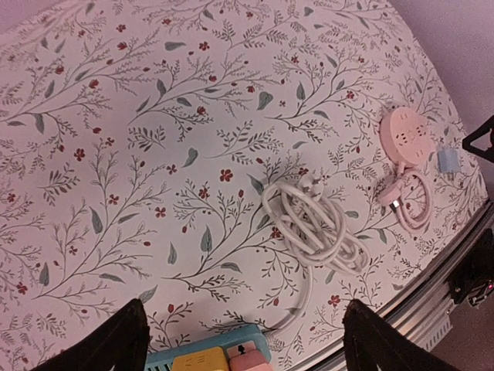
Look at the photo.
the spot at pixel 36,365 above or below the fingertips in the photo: below
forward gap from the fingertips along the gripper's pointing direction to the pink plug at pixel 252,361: 7 cm
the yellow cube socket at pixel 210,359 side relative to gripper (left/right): left
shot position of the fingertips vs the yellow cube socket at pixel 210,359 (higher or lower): higher
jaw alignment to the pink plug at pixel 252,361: right: 1 cm, down: 19 cm
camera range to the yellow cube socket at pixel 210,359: 23 cm
